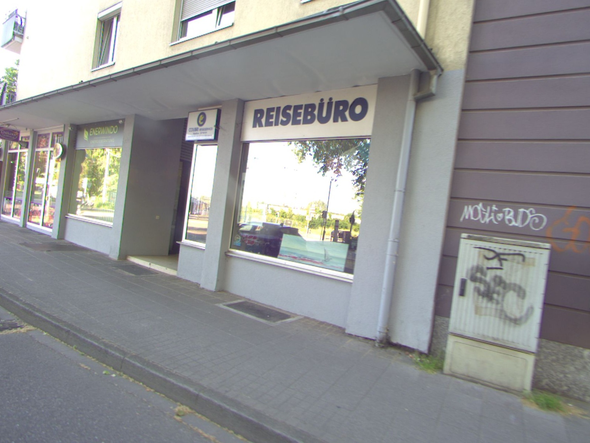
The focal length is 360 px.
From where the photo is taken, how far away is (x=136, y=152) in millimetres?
8369

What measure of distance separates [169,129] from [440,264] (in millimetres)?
7297

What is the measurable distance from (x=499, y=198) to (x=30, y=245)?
32.7ft

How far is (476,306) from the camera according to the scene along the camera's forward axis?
3.47 meters

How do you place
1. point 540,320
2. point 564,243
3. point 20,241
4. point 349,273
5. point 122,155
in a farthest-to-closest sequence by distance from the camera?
point 20,241
point 122,155
point 349,273
point 564,243
point 540,320

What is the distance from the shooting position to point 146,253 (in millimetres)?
8761

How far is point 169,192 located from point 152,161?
833 mm

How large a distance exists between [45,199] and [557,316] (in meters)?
13.3

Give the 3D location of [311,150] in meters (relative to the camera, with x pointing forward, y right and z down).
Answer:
(6.83, 0.31, -1.28)

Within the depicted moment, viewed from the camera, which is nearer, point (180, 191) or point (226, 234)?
point (226, 234)

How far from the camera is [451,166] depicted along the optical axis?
3899 millimetres

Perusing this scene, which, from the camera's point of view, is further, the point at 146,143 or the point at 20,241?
the point at 20,241

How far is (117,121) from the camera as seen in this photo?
9133mm

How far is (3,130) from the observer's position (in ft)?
39.2

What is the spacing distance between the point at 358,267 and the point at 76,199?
9090 millimetres

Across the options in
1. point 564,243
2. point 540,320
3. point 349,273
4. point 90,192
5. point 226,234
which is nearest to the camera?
point 540,320

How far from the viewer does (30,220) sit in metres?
12.4

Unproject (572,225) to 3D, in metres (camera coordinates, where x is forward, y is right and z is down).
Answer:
(3.39, 2.67, 0.03)

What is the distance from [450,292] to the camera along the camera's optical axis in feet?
12.7

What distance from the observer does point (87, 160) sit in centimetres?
1095

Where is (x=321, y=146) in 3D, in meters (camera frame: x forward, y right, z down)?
(6.39, 0.48, -1.25)

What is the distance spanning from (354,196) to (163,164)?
5.15 m

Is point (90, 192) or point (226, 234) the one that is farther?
point (90, 192)
